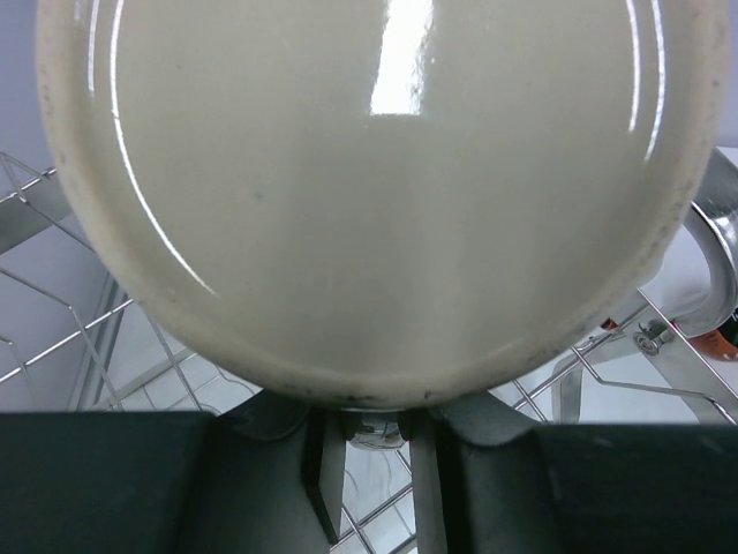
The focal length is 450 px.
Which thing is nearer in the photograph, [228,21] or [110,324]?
[228,21]

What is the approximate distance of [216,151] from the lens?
79mm

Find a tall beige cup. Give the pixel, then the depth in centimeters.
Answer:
[369, 196], 7.8 centimeters

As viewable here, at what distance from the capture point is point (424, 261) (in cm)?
7.6

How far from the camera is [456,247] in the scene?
76 mm

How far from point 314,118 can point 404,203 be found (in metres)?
0.02

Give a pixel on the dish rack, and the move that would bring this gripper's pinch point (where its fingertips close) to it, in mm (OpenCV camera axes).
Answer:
[60,314], offset (-358, 23, 357)

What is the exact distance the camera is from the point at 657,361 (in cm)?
17.3

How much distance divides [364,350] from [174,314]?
3.1cm

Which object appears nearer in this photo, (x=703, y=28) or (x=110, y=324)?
(x=703, y=28)

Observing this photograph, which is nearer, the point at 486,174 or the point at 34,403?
the point at 486,174

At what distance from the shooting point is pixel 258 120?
0.08 m

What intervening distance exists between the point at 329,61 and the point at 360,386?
2.23 inches

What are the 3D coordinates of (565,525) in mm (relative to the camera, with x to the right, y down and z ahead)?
(12, 16, 29)

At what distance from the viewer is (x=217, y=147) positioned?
0.08 meters

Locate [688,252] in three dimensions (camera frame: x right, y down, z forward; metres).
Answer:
(0.390, -0.032, 0.553)

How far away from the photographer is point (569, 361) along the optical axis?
0.869 ft

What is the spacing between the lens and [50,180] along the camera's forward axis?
19.8cm

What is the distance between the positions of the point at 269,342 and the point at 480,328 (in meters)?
0.04
